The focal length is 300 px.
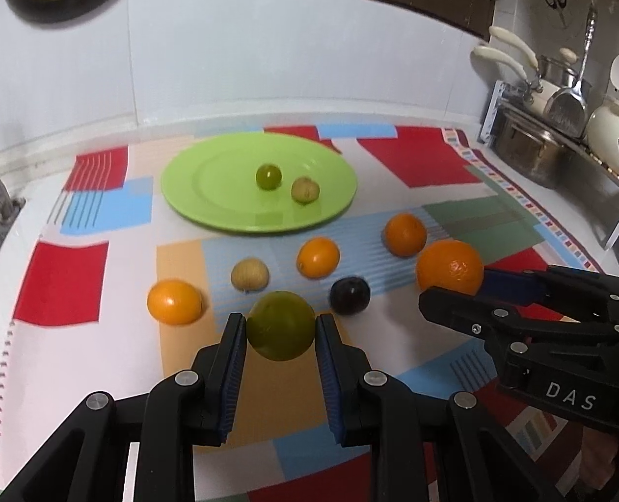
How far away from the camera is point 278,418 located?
0.513 ft

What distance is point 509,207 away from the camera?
38.9 centimetres

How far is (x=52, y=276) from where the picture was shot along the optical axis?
0.631ft

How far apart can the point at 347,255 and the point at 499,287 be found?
140 mm

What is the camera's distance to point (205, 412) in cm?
6.7

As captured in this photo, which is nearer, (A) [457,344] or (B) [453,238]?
(A) [457,344]

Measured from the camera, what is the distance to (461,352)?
7.97 inches

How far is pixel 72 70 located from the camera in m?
0.26

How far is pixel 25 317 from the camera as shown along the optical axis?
0.15 m

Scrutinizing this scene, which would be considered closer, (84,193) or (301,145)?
(84,193)

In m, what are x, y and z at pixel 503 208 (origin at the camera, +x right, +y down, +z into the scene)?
(0.294, -0.061, 0.384)

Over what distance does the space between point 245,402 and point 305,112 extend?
0.42 m

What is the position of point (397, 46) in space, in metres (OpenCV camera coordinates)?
(0.163, -0.351, 0.419)

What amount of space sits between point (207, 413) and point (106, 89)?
442 millimetres

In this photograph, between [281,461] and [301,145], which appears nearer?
[281,461]

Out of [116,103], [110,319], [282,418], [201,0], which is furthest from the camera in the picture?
[116,103]

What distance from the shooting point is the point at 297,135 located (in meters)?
0.43

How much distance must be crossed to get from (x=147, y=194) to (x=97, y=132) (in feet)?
0.55

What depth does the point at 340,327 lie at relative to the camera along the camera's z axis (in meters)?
0.21

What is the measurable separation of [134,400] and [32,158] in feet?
1.54

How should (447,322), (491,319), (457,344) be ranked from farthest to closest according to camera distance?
(457,344)
(447,322)
(491,319)

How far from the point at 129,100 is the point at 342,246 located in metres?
0.36

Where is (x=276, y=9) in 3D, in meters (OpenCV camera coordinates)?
(-0.037, -0.340, 0.322)
